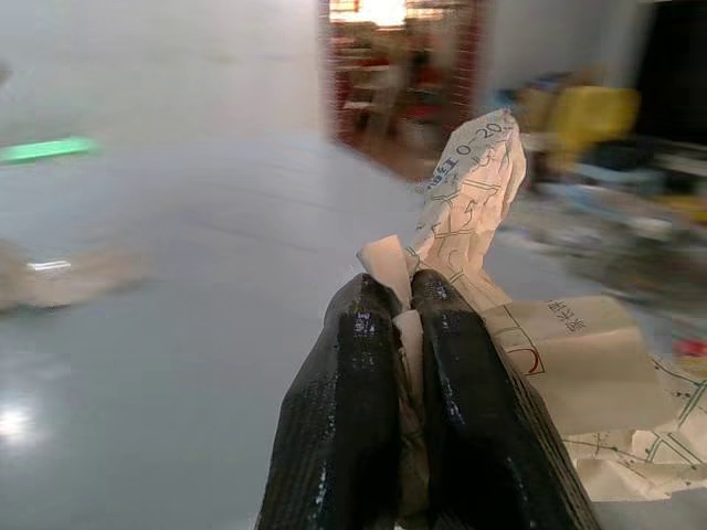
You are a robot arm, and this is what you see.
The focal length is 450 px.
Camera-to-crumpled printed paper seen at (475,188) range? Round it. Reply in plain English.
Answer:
The depth of the crumpled printed paper seen at (475,188) is 12 centimetres.
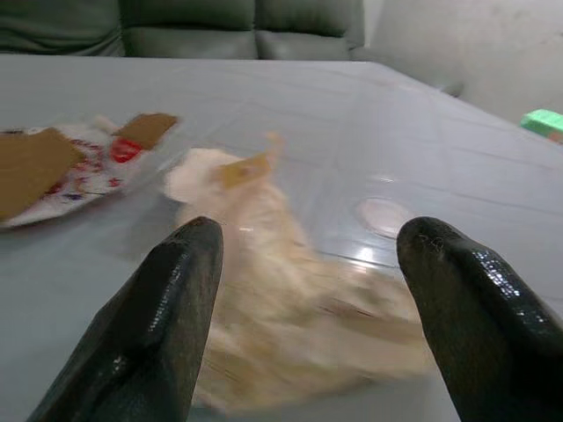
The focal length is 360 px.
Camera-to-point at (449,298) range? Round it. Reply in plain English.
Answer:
The depth of the point at (449,298) is 8 centimetres.
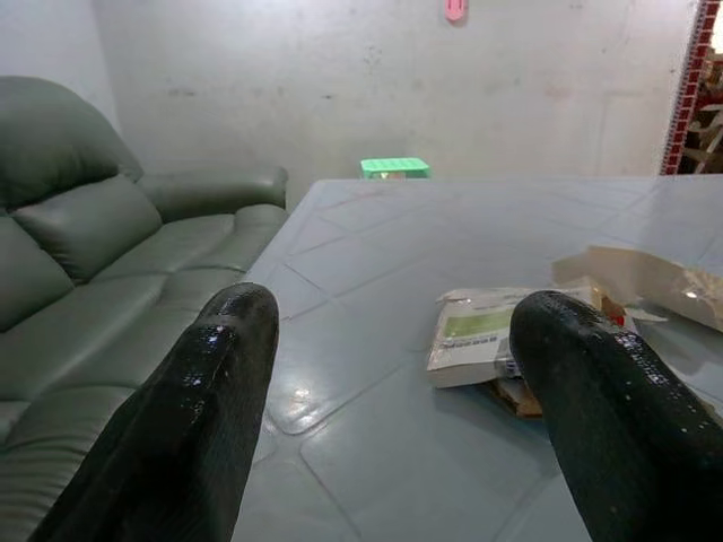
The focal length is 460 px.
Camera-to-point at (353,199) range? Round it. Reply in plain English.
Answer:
The depth of the point at (353,199) is 78 centimetres.
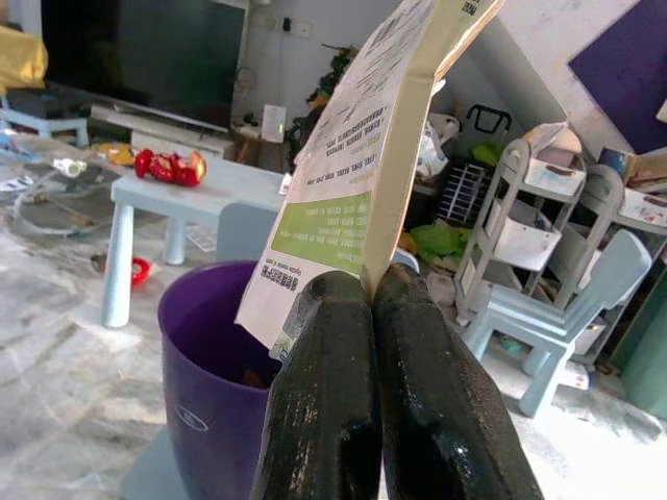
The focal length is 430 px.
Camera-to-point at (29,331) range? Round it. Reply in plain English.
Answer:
The depth of the point at (29,331) is 116 centimetres.
